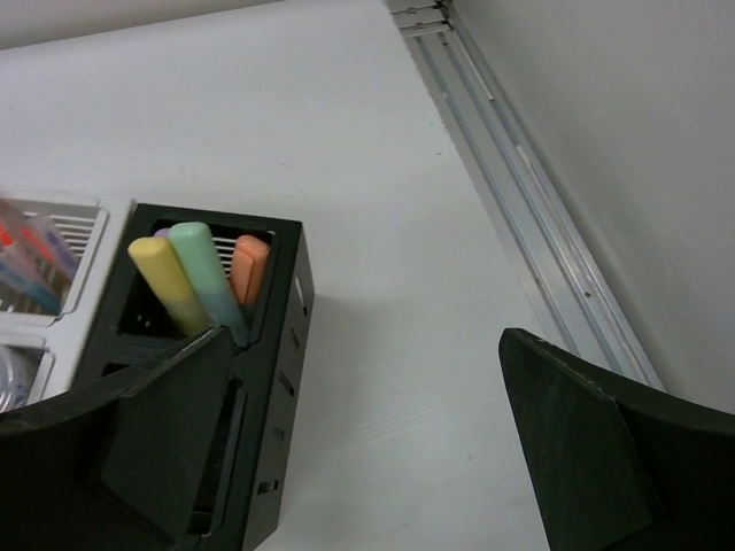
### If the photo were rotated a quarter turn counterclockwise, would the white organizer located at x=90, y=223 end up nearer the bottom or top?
bottom

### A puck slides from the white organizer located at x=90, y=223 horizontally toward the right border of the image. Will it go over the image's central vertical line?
yes

